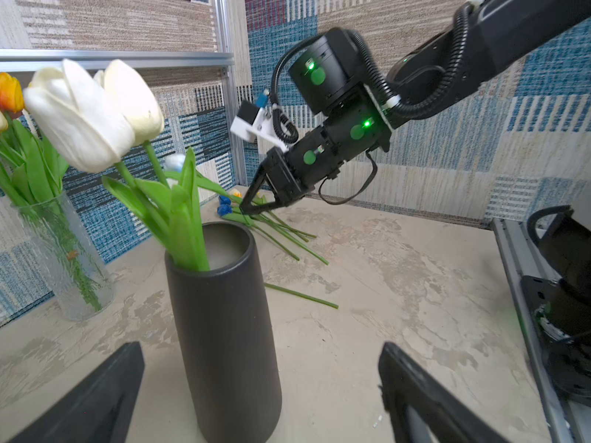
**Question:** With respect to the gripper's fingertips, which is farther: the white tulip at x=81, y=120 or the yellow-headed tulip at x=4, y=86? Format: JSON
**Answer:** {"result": "yellow-headed tulip"}

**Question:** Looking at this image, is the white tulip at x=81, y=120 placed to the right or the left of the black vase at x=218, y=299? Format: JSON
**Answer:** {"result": "left"}

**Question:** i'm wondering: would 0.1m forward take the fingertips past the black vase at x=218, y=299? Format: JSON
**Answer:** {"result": true}

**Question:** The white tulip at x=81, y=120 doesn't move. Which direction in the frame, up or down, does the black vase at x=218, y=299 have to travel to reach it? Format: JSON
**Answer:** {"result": "up"}

